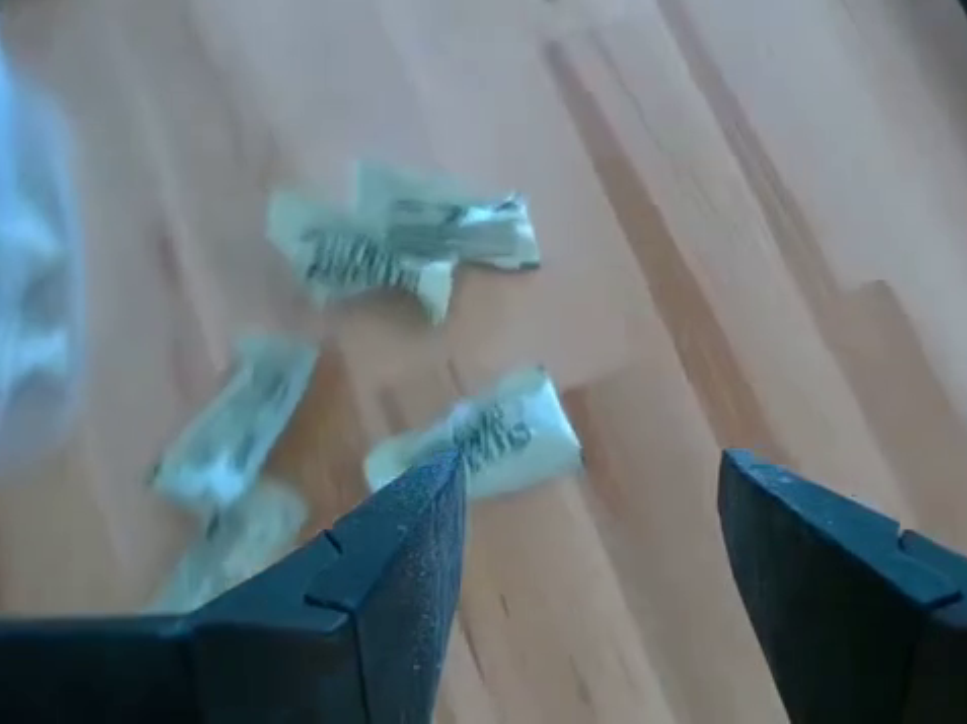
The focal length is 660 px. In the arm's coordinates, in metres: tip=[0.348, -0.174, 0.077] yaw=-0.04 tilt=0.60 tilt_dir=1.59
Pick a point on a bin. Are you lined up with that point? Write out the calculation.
Bin: pixel (5, 299)
Spot straight below the gripper: (582, 493)
Offset right in the image ≈ -0.177 m
Offset up in the image ≈ 0.058 m
Image right, in the arm's axes = (cos(yaw), sin(yaw)) = (cos(-0.04), sin(-0.04)) = (0.999, -0.040)
Image up, in the arm's axes = (-sin(yaw), cos(yaw)) = (0.040, 0.999)
Move = offset right × image right + offset up × image up = -0.177 × (0.999, -0.040) + 0.058 × (0.040, 0.999) = (-0.175, 0.065) m
Goal = tip + move = (0.348, -0.174) + (-0.175, 0.065) = (0.173, -0.109) m
Length of the move = √((-0.175)² + 0.065²) = 0.187 m
Lined up (within 0.02 m)? 0.187 ≥ 0.02, so no
